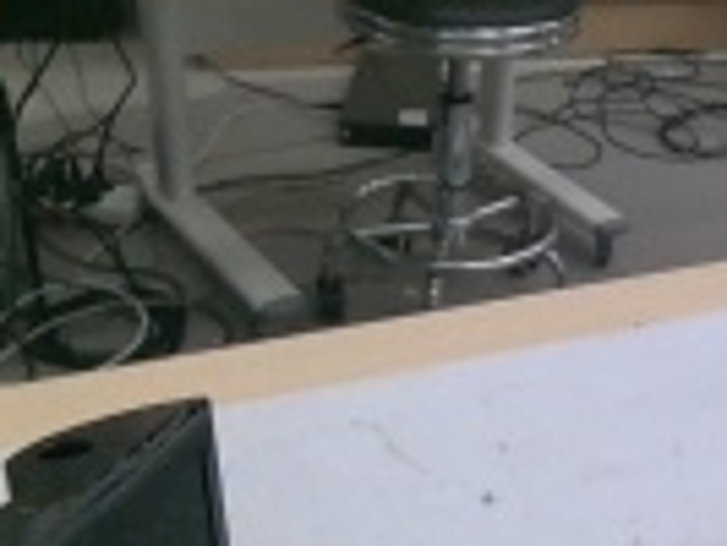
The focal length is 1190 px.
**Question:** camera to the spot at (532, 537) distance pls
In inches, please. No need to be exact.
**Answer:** 17

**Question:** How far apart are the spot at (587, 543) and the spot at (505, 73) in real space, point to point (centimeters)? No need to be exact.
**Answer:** 187

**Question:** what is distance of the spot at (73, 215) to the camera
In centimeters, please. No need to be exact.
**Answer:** 211

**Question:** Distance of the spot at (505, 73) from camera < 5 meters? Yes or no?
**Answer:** Yes.

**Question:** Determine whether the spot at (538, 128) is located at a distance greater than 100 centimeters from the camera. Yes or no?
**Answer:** Yes.

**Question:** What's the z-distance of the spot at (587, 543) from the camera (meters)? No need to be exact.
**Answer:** 0.42

